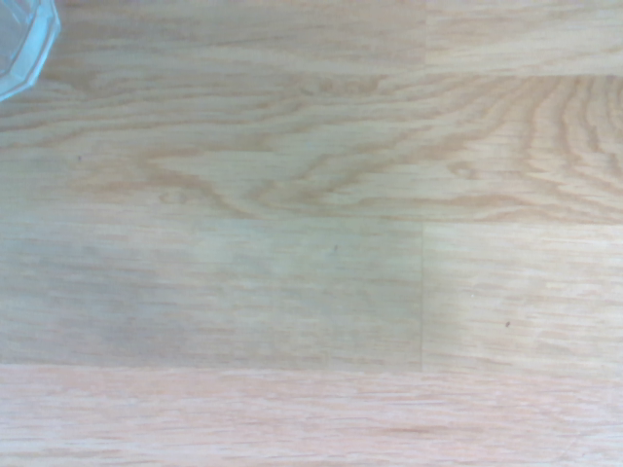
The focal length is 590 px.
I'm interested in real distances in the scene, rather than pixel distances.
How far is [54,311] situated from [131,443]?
0.166ft

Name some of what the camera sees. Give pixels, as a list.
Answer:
- drinking glass (21, 44)

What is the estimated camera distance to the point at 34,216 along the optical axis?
0.200m

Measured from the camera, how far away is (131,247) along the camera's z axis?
20.0 centimetres

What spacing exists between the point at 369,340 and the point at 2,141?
14.1 cm

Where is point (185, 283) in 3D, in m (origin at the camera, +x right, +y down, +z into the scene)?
(-0.043, 0.019, 0.199)

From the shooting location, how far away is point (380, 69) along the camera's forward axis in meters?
0.201

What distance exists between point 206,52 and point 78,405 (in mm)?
126

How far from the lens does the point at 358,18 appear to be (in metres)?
0.202

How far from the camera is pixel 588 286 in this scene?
19.6 centimetres

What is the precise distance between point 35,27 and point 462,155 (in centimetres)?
14.2

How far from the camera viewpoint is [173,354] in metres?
0.198

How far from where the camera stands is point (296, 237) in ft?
0.653

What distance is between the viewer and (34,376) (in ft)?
0.652

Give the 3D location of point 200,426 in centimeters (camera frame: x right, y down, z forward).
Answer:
(-3.7, 6.6, 19.7)
